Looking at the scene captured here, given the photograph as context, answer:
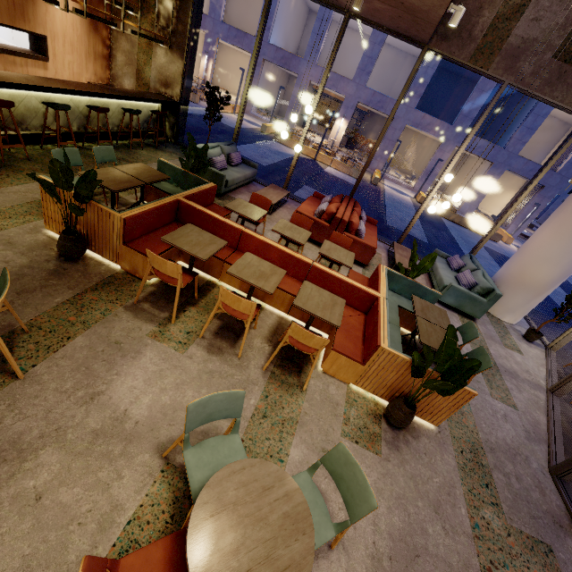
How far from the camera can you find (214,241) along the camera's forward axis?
397cm

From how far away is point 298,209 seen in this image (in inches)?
270

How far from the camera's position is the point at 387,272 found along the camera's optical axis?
5387 millimetres

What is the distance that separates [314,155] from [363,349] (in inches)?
688

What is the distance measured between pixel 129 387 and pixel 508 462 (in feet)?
15.6

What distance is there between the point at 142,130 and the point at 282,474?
9.78m

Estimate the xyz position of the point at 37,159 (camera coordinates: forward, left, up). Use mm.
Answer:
(5527, 4793, 2444)

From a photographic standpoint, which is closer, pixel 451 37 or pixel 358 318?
pixel 358 318

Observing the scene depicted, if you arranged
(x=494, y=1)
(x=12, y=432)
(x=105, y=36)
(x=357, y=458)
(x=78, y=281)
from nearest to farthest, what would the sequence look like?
(x=12, y=432)
(x=357, y=458)
(x=78, y=281)
(x=494, y=1)
(x=105, y=36)

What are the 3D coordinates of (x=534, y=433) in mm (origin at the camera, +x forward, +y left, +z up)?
(4426, -3838, -2275)

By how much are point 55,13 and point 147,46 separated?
2094 mm

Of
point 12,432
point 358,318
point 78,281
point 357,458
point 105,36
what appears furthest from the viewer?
point 105,36

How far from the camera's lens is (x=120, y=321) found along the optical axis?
335cm

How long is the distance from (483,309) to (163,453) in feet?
23.2

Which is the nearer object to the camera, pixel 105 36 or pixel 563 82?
pixel 563 82

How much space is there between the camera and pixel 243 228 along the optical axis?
179 inches

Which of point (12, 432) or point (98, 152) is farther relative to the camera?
point (98, 152)

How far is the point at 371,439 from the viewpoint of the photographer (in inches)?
130

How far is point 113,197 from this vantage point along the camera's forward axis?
178 inches

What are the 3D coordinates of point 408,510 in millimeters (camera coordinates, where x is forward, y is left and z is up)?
(2826, -1214, -2221)

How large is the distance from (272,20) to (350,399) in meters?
26.8

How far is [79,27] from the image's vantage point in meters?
7.56

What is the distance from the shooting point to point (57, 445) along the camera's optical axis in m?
2.25
